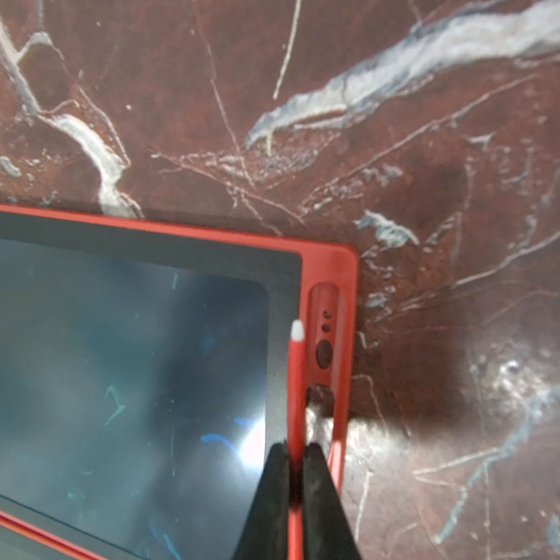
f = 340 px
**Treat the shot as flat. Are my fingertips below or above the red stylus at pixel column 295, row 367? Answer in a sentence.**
In the shot, the fingertips are below the red stylus at pixel column 295, row 367.

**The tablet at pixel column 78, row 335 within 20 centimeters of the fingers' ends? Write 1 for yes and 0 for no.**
1

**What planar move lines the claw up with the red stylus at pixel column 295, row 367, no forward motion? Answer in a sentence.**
The horizontal and vertical correction to target the red stylus at pixel column 295, row 367 is 0.0 centimeters to the left and 2.5 centimeters up.

